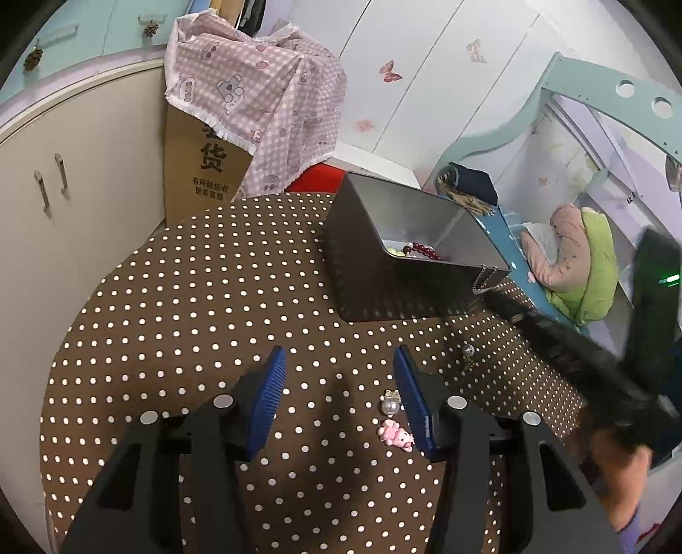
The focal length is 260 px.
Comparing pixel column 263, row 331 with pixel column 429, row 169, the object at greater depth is pixel column 429, row 169.
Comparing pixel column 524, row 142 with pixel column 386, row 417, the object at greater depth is pixel column 524, row 142.
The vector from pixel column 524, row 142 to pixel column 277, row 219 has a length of 68.4 in.
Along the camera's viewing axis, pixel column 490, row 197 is 49.3 in out.
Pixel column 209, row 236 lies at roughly 7.5 in from the camera.
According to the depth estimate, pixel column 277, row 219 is 9.1 in from the camera.
